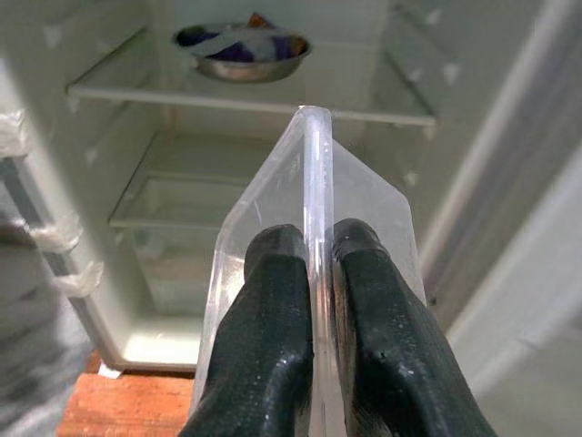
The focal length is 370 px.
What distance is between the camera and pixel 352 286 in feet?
0.223

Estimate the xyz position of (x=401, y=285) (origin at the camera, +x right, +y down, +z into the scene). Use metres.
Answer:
(0.021, 0.014, 0.068)

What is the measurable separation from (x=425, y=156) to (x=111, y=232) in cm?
40.6

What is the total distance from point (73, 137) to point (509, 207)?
16.49 inches

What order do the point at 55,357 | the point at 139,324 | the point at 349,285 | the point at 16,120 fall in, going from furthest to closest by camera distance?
the point at 55,357, the point at 139,324, the point at 16,120, the point at 349,285

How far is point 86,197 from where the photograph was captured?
1.364ft

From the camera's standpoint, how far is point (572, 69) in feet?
0.769

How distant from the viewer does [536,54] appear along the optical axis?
0.851 ft

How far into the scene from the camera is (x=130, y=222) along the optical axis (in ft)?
1.614

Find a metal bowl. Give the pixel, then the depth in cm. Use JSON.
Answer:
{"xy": [249, 70], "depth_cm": 40.0}

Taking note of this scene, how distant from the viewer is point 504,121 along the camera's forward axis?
11.40 inches

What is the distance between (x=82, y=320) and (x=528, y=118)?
0.555 meters

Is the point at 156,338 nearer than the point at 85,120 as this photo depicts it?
No

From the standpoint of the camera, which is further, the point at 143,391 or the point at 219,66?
the point at 143,391

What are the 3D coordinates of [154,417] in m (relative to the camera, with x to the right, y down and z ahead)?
(-0.218, 0.333, 0.591)

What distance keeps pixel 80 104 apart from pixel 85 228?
138 millimetres

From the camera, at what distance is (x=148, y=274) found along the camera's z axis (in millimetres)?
575

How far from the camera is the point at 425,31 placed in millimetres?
435
